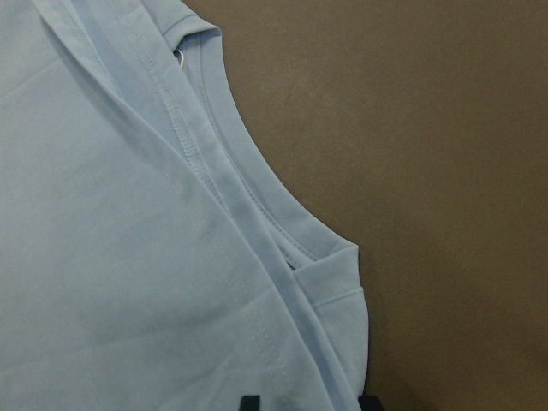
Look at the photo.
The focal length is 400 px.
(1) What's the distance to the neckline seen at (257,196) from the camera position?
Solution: 202mm
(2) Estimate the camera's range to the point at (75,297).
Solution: 198mm
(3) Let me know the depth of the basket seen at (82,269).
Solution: No basket in view, so I can't say.
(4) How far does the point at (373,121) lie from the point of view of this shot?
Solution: 206mm
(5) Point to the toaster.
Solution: There isn't a toaster in this view.
